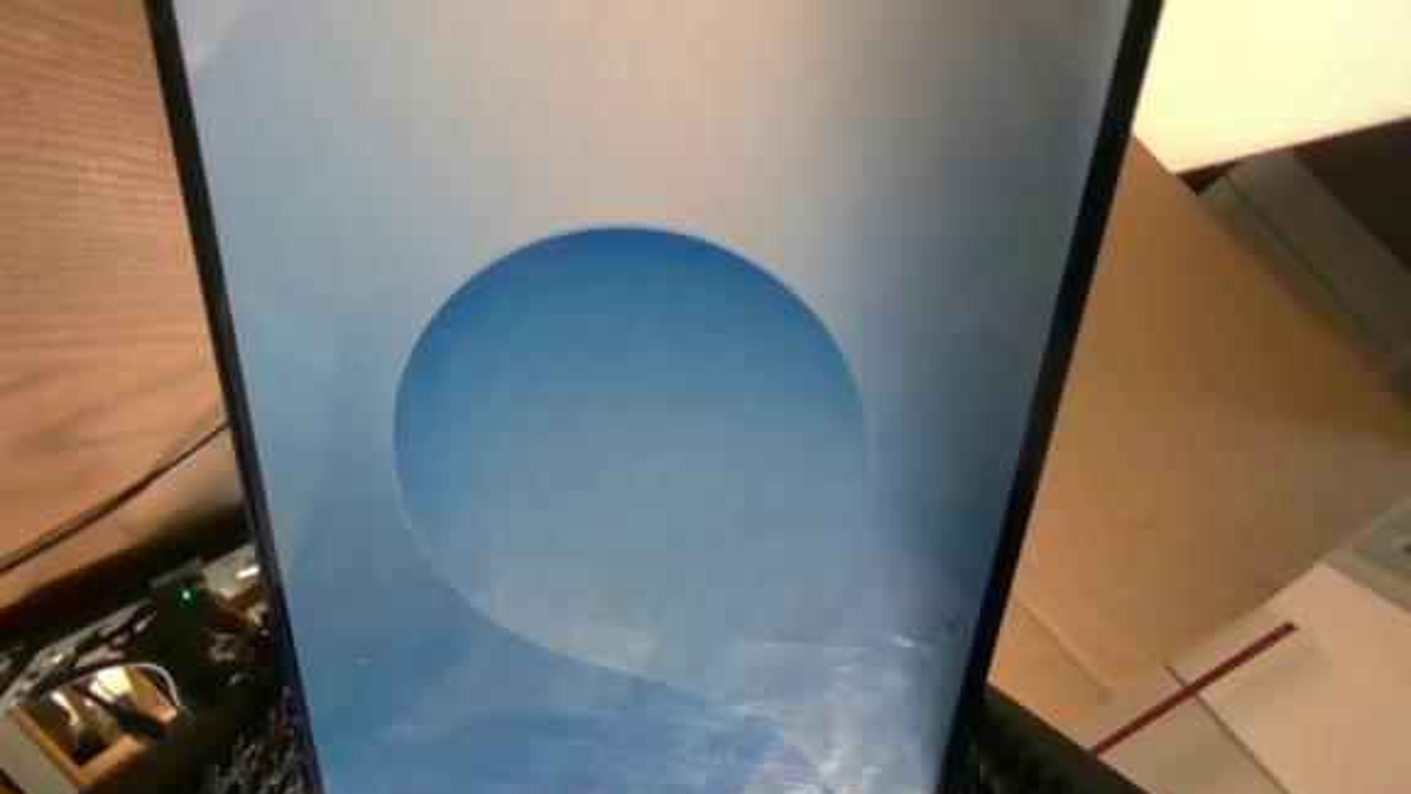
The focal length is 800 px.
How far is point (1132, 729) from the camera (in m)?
2.04
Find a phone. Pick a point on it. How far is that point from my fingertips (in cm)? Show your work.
Where the fingertips would meet: at (625, 724), depth ≈ 9.5 cm
Phone: at (645, 253), depth ≈ 6.9 cm
Forward = object depth - fingertip depth = 6.9 - 9.5 = -2.6 cm
Right of the fingertips ≈ 0.2 cm
Down from the fingertips ≈ -5.0 cm
Distance = √(forward² + right² + down²) = √((-2.6)² + 0.2² + (-5.0)²) = 5.6 cm
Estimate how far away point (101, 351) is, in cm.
29.7
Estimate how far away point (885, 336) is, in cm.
7.0
